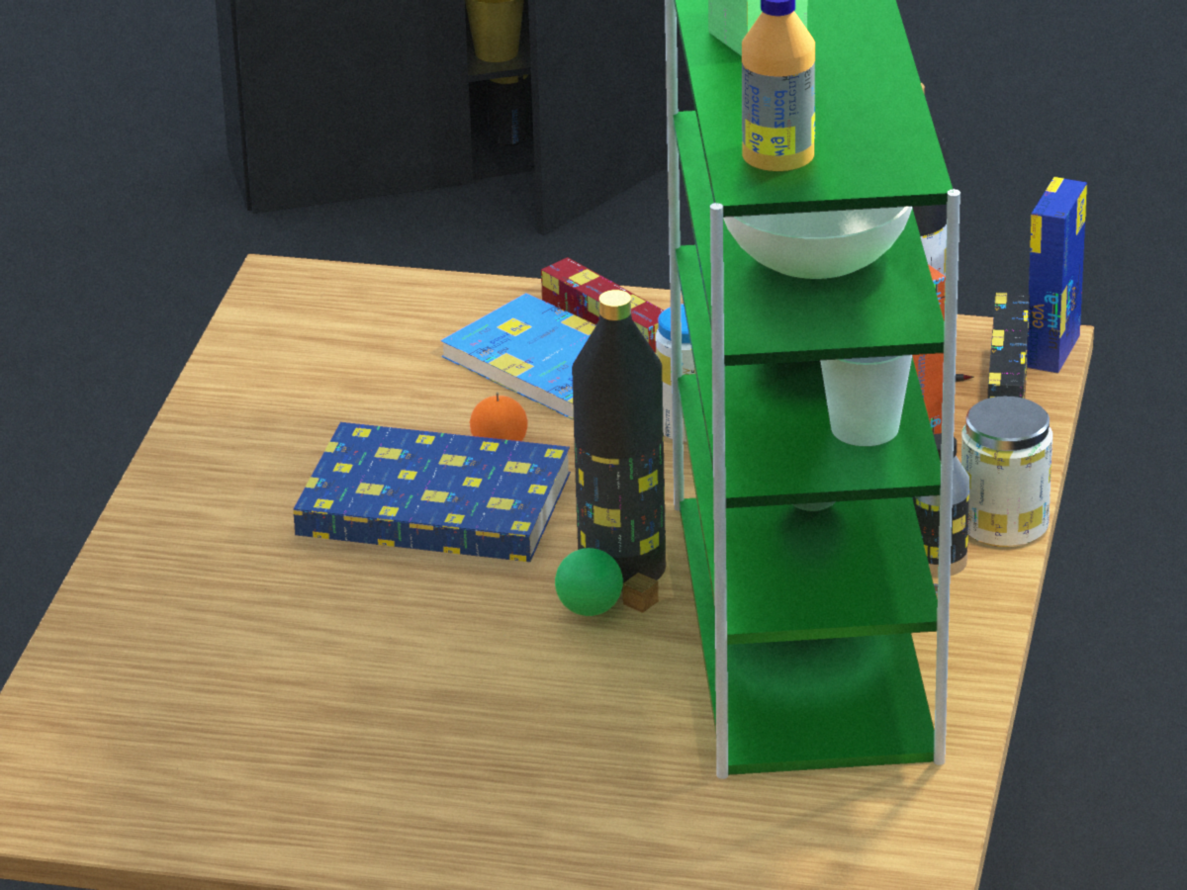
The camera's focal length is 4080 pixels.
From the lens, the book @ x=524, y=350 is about 4.4 metres away.
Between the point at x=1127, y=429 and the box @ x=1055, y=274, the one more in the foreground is the box @ x=1055, y=274.
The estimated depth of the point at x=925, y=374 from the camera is 4.2 metres.
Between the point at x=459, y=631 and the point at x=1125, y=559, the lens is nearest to the point at x=459, y=631.
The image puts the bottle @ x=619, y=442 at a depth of 4.0 metres.
